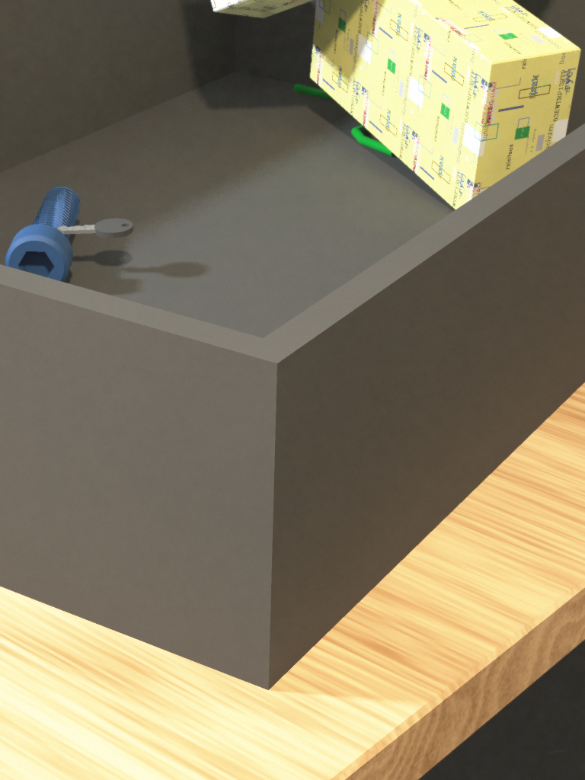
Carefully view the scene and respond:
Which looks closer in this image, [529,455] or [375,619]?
[375,619]

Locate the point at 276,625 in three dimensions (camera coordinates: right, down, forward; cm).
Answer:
(-0.5, 7.7, 56.1)

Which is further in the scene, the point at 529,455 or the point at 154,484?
the point at 529,455

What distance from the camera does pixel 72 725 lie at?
0.548 m

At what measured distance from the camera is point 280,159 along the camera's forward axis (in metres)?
1.032

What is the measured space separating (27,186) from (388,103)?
8.41 inches

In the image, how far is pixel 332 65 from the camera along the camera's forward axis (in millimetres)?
1050

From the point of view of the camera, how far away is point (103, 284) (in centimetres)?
85.6

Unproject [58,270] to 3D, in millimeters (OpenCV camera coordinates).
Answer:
(-114, -58, 835)

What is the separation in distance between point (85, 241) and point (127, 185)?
89 millimetres

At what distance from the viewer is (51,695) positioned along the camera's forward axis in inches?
22.12

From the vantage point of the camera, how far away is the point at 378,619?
0.606m

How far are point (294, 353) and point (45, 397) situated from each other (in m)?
0.096

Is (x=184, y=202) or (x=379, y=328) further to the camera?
(x=184, y=202)

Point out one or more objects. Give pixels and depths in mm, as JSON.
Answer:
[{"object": "bolt", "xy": [46, 238], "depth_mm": 830}]

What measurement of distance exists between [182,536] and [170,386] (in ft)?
0.176

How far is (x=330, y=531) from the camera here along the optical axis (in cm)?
57.9

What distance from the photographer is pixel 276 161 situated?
3.376 ft
